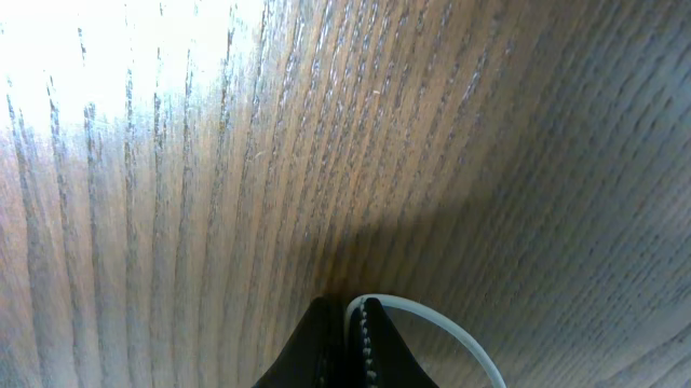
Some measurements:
From where this photo was taken, how far away is point <120, 143>? Answer in a sentence. Answer: It's roughly 7.2 cm from the lens.
In this picture, how far from the camera is point <656, 84>? Answer in a sentence. Answer: That's 7.1 cm.
What's the camera depth reading for point <382, 310>? Tell me briefly. Answer: Roughly 8.3 cm from the viewpoint.
